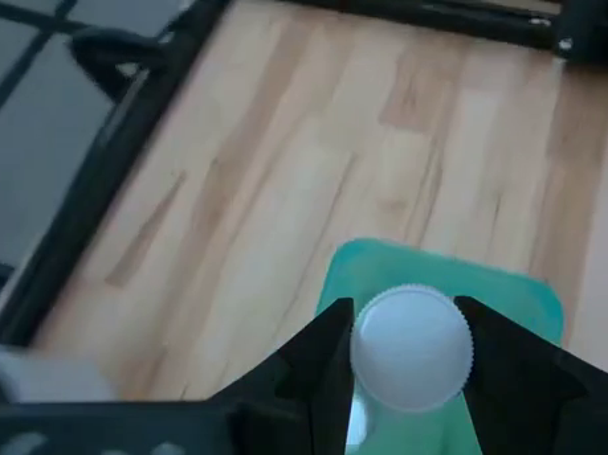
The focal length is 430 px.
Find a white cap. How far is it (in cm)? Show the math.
Pixel: (409, 341)
Edge pixels: (411, 285), (411, 412)
Size in pixels = 412 - 285 = 127 px
Physical size ≈ 2.7 cm
Distance from the camera = focal length * physical size / size in pixels = 430 * 2.7 / 127 = 9.1 cm
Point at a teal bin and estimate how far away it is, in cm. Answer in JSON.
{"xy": [419, 445], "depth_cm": 26.8}
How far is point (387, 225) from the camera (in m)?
0.32
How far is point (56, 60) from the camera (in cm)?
159.0
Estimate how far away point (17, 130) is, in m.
1.48
